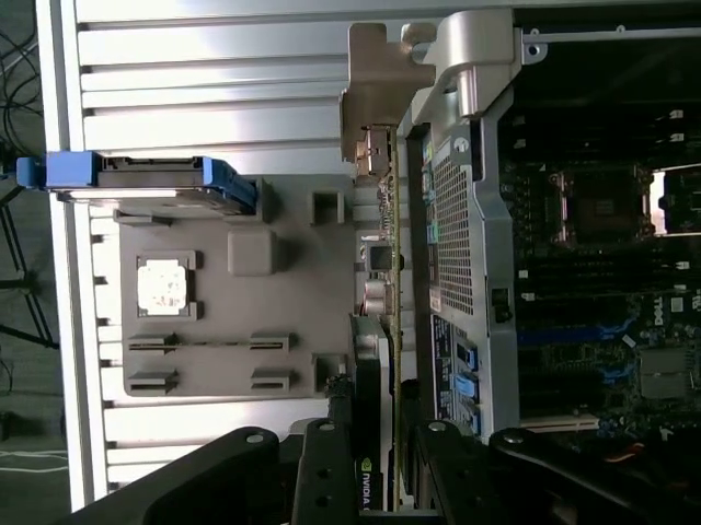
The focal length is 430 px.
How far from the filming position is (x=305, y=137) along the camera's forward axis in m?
0.407

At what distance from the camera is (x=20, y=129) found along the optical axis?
1.242 metres

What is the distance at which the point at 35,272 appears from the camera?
3.996 ft

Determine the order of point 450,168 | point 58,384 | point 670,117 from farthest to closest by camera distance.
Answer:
point 58,384 > point 670,117 > point 450,168

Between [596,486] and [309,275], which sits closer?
[596,486]

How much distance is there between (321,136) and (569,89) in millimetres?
216

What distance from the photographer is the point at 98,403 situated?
0.411 meters

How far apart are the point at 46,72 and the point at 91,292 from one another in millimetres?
212

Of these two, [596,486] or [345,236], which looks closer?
[596,486]

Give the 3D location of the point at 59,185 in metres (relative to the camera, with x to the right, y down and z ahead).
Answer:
(-0.167, -0.048, 0.246)

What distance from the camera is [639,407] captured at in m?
0.403

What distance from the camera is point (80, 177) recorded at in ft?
0.808

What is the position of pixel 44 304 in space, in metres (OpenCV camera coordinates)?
(-0.872, 0.105, 1.219)

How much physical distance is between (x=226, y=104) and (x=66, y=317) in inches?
10.00

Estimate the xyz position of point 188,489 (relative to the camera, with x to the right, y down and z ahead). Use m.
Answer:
(-0.031, 0.042, 0.082)

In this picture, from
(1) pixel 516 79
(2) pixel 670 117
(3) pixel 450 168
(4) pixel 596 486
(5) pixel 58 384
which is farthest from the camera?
(5) pixel 58 384

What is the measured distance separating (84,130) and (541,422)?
506 mm

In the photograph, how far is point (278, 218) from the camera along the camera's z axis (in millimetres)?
404

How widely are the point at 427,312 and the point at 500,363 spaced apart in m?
0.152

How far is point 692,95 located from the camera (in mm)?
378

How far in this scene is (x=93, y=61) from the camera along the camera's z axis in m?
0.405

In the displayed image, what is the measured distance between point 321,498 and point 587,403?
405 millimetres

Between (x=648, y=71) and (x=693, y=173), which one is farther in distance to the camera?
(x=693, y=173)
